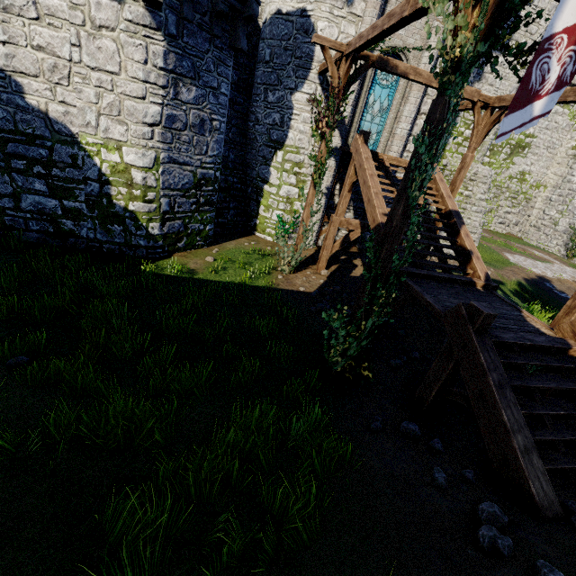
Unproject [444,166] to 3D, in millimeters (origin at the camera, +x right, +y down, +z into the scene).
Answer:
(9598, -7496, 17703)

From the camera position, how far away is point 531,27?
15.4 m

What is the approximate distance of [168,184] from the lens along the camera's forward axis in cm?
991

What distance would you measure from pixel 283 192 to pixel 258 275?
17.5 feet

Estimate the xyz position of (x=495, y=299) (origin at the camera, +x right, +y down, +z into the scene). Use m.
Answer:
(5.50, 0.30, 7.63)

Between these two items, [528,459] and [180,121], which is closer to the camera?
[528,459]

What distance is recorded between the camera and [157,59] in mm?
8070

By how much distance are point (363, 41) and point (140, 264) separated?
9416 millimetres

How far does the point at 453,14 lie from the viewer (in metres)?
3.79

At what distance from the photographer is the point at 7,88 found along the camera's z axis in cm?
776

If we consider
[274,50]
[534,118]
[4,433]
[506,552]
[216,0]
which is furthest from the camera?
[274,50]

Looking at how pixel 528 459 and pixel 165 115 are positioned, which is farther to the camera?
pixel 165 115

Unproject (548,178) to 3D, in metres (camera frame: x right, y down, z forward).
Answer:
(26.05, -10.93, 28.80)

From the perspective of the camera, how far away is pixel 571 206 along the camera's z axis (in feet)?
88.2

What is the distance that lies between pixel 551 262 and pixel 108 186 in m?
29.9

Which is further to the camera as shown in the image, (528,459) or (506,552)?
(528,459)

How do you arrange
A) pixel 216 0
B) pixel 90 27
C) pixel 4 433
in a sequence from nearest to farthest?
pixel 4 433, pixel 90 27, pixel 216 0

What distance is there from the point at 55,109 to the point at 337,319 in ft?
32.0

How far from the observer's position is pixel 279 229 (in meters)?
15.1

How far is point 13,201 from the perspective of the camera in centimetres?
905

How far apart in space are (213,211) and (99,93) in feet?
17.0

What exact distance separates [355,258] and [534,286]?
456 inches

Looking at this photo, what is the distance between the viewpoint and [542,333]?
6328mm
